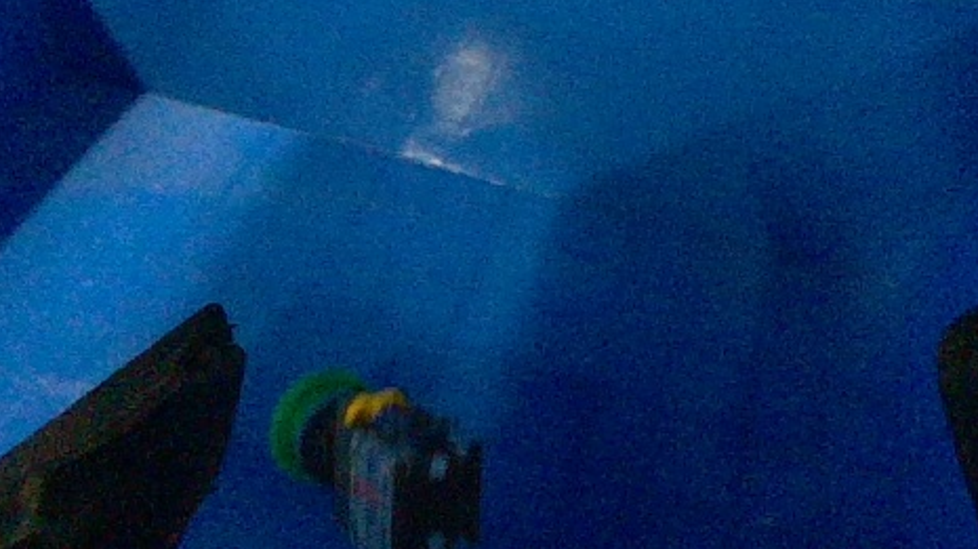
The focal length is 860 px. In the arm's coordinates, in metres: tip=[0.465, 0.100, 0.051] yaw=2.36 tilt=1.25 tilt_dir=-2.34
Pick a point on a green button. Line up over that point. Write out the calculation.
Green button: pixel (371, 457)
Spot straight below the gripper: below the image
Gap right in the image ≈ -0.051 m
Gap up in the image ≈ 0.040 m
Image right, in the arm's axes = (cos(yaw), sin(yaw)) = (cos(2.36), sin(2.36)) = (-0.710, 0.704)
Image up, in the arm's axes = (-sin(yaw), cos(yaw)) = (-0.704, -0.710)
Move = gap right × image right + gap up × image up = -0.051 × (-0.710, 0.704) + 0.040 × (-0.704, -0.710) = (0.008, -0.064) m
Goal = tip + move = (0.465, 0.100) + (0.008, -0.064) = (0.473, 0.036) m
Length of the move = √(0.008² + (-0.064)²) = 0.064 m
Lined up to begin with (within 0.02 m)? 0.064 ≥ 0.02, so no
